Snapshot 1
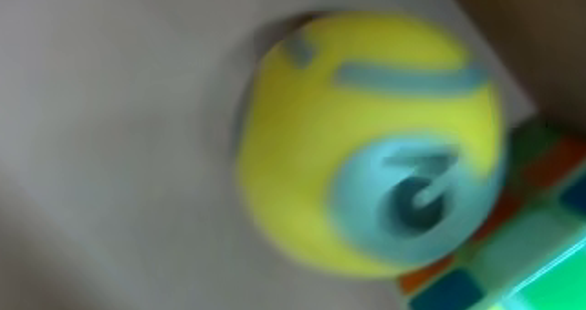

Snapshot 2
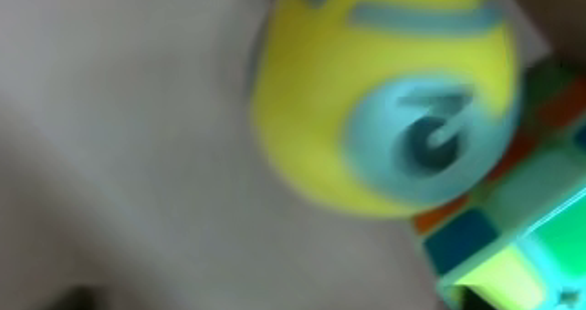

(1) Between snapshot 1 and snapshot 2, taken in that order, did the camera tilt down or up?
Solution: down
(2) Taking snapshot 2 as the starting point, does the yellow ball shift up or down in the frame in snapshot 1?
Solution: down
